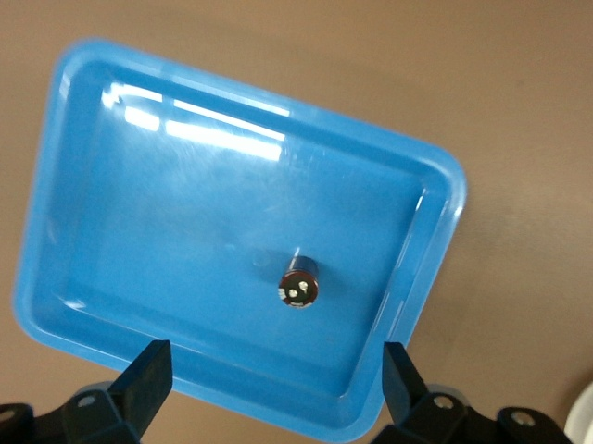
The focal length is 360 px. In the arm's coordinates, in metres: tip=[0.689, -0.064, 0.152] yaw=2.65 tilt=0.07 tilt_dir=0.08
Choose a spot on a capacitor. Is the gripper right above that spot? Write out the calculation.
Capacitor: at (298, 282)
Spot straight below the gripper: (294, 291)
Gap right in the picture ≈ 0.003 m
Gap up in the picture ≈ 0.006 m
Picture right, in the arm's axes = (cos(yaw), sin(yaw)) = (cos(2.65), sin(2.65)) = (-0.882, 0.472)
Picture up, in the arm's axes = (-sin(yaw), cos(yaw)) = (-0.472, -0.882)
Move = gap right × picture right + gap up × picture up = 0.003 × (-0.882, 0.472) + 0.006 × (-0.472, -0.882) = (-0.005, -0.004) m
Target = tip + move = (0.689, -0.064) + (-0.005, -0.004) = (0.684, -0.068) m
Distance to move = √((-0.005)² + (-0.004)²) = 0.006 m
Lined up (within 0.02 m)? 0.006 < 0.02, so yes
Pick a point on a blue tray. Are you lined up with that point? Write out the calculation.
Blue tray: at (74, 185)
Spot straight below the gripper: (294, 291)
Gap right in the picture ≈ -0.193 m
Gap up in the picture ≈ 0.081 m
Picture right, in the arm's axes = (cos(yaw), sin(yaw)) = (cos(2.65), sin(2.65)) = (-0.882, 0.472)
Picture up, in the arm's axes = (-sin(yaw), cos(yaw)) = (-0.472, -0.882)
Move = gap right × picture right + gap up × picture up = -0.193 × (-0.882, 0.472) + 0.081 × (-0.472, -0.882) = (0.132, -0.163) m
Target = tip + move = (0.689, -0.064) + (0.132, -0.163) = (0.821, -0.227) m
Distance to move = √(0.132² + (-0.163)²) = 0.210 m
Lined up (within 0.02 m)? 0.210 ≥ 0.02, so no
